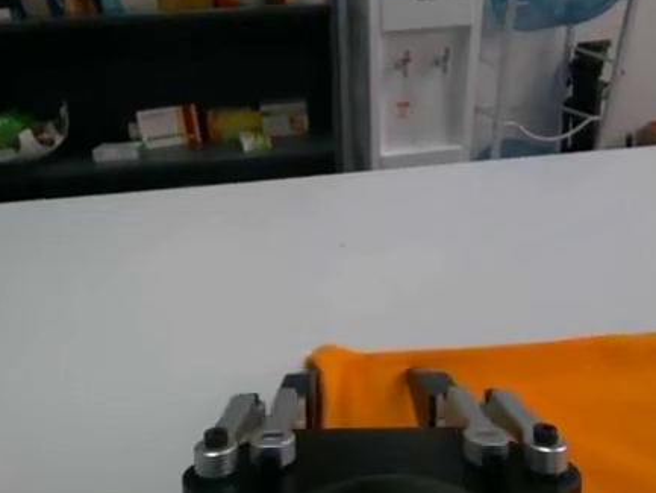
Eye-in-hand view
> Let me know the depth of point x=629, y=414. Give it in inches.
approx. 7.9 inches
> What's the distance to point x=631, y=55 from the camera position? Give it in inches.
approx. 68.8 inches
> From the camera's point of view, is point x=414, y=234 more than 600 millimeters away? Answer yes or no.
no
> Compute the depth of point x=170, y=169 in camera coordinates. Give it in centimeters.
approx. 147.8 centimeters
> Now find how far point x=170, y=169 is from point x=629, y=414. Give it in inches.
approx. 56.5 inches
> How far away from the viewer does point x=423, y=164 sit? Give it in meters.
approx. 1.453 meters
